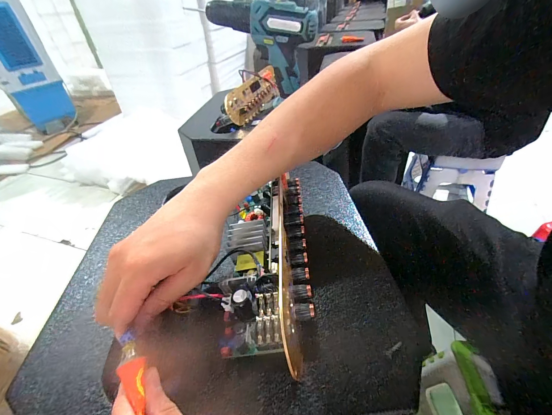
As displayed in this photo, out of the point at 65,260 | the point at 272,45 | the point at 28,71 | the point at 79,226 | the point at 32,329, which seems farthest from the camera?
the point at 28,71

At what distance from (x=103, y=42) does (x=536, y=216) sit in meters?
2.315

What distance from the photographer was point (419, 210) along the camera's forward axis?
533mm

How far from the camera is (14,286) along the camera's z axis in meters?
1.035

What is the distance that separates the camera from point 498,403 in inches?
17.86

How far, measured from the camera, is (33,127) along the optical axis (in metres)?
2.055

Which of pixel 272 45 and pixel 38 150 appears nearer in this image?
pixel 272 45

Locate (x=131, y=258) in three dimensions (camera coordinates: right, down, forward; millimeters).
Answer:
(-108, 38, 203)

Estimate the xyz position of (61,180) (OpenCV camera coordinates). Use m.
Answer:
(-1.259, -0.160, 1.591)

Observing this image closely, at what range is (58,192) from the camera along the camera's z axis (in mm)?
1471

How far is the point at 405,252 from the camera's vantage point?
54.1 cm

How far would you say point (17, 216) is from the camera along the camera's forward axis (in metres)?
1.339

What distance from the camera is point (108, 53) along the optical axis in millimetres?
1660

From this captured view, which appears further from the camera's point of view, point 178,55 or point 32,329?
point 178,55

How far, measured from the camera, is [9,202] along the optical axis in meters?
1.434

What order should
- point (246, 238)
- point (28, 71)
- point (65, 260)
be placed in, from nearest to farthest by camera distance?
point (246, 238) → point (65, 260) → point (28, 71)

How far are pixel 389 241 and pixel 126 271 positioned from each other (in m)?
0.490

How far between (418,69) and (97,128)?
213.6 centimetres

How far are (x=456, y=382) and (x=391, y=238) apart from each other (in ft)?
1.009

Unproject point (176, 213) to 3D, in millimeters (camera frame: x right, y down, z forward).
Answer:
(-86, 5, 233)

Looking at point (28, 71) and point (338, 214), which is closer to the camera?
point (338, 214)

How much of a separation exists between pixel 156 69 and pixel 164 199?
5.214 ft

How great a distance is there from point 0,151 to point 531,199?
9.513ft
